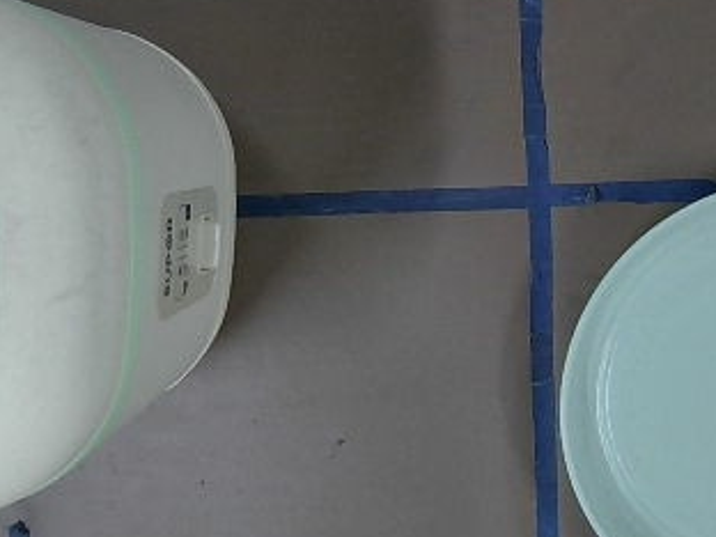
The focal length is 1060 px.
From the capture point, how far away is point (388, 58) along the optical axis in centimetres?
47.1

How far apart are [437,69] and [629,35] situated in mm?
86

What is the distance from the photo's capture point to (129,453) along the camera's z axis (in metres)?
0.52

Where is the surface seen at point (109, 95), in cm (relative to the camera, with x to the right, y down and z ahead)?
(-7.4, -5.3, 33.6)

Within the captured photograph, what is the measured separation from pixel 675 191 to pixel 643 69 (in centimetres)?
5.6

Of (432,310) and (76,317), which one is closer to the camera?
(76,317)

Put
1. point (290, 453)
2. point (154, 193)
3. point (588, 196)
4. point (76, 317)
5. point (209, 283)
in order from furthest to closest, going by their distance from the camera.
1. point (290, 453)
2. point (588, 196)
3. point (209, 283)
4. point (154, 193)
5. point (76, 317)

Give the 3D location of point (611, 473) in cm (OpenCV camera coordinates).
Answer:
(11.3, 9.2, 46.5)

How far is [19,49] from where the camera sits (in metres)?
0.32

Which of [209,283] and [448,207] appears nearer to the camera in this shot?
[209,283]

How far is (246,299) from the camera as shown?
0.50m

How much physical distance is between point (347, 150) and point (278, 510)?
0.562ft

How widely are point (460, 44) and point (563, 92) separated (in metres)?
0.05

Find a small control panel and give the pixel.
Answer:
(187, 251)

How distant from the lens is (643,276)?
17.74 inches

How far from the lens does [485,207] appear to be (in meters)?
0.47

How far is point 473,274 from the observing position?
1.570 feet

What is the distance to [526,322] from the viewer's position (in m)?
0.48
